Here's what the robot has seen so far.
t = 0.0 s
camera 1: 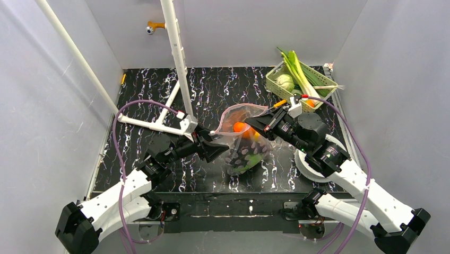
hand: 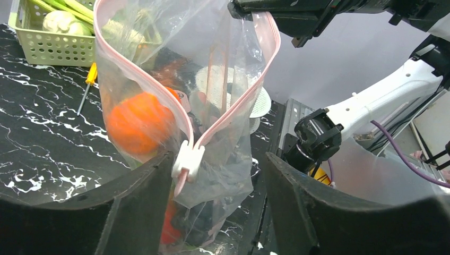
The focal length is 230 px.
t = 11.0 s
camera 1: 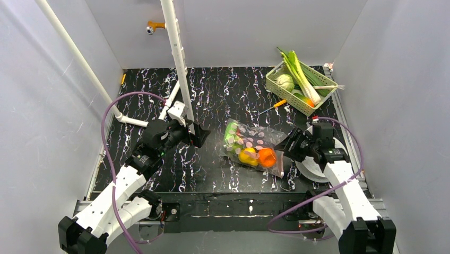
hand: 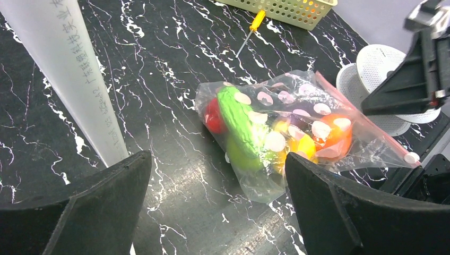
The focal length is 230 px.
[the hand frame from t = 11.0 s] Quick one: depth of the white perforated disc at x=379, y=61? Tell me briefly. Around 48.8 centimetres.
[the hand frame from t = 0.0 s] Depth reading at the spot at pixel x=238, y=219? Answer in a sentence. The depth is 40.7 centimetres.
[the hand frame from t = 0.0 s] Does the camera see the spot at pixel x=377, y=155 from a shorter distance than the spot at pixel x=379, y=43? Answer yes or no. No.
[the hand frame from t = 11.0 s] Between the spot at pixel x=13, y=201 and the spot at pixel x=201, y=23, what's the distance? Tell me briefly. About 45.0 centimetres, straight-line.
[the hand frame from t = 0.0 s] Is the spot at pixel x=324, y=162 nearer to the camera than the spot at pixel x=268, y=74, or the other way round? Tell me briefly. The spot at pixel x=324, y=162, it seems.
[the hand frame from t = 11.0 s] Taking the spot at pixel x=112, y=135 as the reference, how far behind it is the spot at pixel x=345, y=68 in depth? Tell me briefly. Roughly 37.5 centimetres farther from the camera.
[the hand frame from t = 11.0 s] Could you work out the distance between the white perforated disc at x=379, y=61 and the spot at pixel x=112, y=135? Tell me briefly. About 55.1 centimetres.
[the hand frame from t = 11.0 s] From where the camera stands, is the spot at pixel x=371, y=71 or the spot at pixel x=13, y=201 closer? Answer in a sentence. The spot at pixel x=13, y=201 is nearer the lens.
